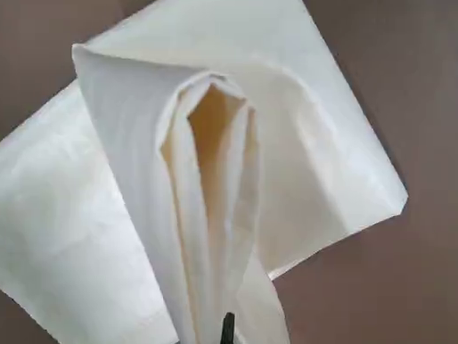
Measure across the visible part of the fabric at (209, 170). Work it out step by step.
True size ≈ 36.7 cm
Edge pixels: (58, 339), (323, 43)
Size in the image = √((323 − 58)² + (339 − 43)²) = 397 px
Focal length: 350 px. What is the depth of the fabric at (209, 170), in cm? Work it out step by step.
Depth = focal length × true size ÷ size in the image = 350 × 36.7 ÷ 397 = 32.4 cm
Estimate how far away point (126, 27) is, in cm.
25.4
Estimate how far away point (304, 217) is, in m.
0.317
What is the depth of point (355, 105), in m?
0.285
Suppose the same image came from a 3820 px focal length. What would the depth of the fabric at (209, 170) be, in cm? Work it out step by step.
Depth = focal length × true size ÷ size in the image = 3820 × 36.7 ÷ 397 = 353.1 cm
